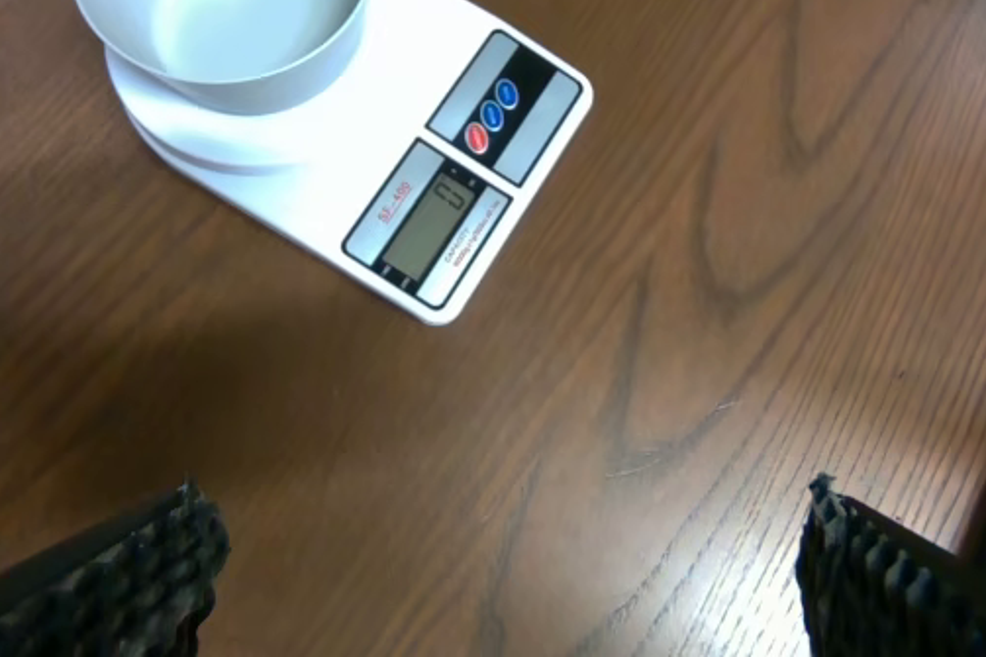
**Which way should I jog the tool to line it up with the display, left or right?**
Left

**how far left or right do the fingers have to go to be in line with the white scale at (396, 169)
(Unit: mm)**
Left: 57 mm

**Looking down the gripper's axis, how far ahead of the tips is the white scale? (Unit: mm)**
About 230 mm

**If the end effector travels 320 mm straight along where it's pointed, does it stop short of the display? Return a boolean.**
False

